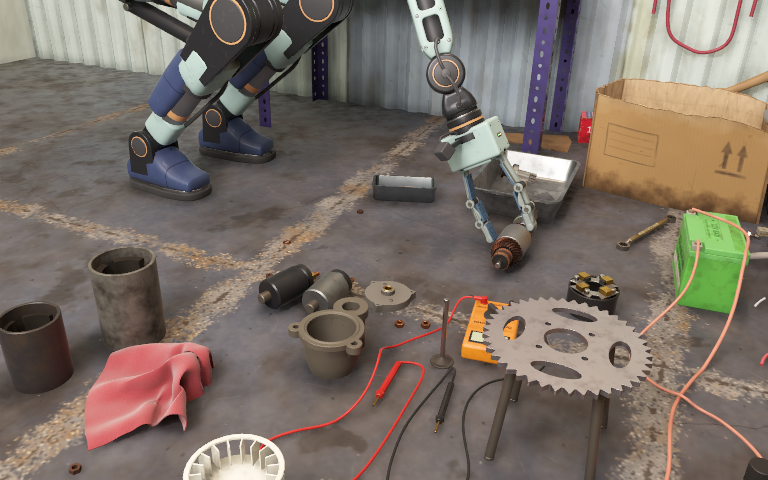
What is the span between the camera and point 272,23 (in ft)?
3.714

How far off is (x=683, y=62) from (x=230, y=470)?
157.3 centimetres

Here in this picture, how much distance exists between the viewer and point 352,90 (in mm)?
2051

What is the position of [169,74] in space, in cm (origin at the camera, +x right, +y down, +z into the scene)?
(-39.8, -30.7, 122.3)

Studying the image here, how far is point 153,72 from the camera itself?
2.328 meters

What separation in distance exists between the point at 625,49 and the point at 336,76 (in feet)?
2.776

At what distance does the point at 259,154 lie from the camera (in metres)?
1.542

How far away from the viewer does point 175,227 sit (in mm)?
1237

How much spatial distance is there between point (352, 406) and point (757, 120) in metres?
1.233

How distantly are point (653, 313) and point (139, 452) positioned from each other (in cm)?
75.0

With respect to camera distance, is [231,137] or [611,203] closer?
[611,203]

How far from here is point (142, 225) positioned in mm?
1241

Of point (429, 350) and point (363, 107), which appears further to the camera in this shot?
point (363, 107)

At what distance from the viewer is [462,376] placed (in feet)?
2.829

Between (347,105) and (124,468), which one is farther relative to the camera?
(347,105)

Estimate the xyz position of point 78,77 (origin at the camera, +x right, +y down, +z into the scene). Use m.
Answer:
(-1.050, -0.559, 2.266)

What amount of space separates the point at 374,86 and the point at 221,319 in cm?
121.9

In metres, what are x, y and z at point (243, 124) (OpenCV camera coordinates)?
(-0.336, -0.276, 1.575)

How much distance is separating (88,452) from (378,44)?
1.506m

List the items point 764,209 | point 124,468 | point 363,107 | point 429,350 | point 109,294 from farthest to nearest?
point 363,107, point 764,209, point 429,350, point 109,294, point 124,468

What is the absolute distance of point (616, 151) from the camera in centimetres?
141.1

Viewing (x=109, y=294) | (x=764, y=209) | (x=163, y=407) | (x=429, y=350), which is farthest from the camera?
(x=764, y=209)

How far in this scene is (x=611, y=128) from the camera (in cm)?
140.8
